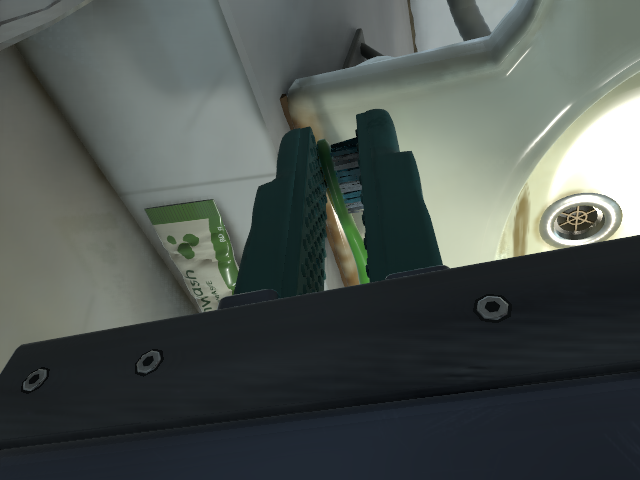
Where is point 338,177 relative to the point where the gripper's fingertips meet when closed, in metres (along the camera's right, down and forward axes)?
(-0.001, 0.010, 0.000)

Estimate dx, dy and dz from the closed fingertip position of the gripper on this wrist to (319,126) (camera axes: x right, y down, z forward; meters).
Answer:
(-0.007, -0.029, 0.090)

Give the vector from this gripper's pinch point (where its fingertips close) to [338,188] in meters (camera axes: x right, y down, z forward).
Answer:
(-0.001, 0.014, 0.000)

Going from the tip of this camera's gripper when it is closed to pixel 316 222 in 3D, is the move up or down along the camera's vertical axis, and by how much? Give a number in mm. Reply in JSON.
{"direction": "down", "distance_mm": 26}

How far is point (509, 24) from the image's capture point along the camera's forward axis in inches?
7.83

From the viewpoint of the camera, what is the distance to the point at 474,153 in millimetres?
235

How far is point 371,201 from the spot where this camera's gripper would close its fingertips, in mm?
50

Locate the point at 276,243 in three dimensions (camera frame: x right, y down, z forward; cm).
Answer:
(-1.0, 0.1, 10.2)

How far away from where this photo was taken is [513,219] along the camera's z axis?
38.5 cm

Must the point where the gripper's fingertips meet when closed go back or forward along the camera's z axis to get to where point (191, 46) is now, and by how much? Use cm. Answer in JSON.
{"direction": "forward", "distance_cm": 4.4}

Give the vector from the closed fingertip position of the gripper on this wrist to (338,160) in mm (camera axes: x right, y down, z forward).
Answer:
(-1, 6, -5)

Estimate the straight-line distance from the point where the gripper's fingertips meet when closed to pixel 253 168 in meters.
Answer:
0.092

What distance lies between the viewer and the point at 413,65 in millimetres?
216

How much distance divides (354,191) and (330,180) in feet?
0.038

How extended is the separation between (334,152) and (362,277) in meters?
0.056

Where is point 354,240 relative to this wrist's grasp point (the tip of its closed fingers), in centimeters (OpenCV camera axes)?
(0.6, 3.1, 1.7)

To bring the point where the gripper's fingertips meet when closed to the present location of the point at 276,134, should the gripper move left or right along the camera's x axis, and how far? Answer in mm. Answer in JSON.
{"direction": "left", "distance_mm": 29}

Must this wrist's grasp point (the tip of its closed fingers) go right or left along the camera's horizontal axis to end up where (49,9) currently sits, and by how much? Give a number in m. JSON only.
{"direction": "left", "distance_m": 0.069}

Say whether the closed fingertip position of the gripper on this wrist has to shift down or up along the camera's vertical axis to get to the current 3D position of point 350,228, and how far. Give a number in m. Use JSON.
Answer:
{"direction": "down", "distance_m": 0.027}
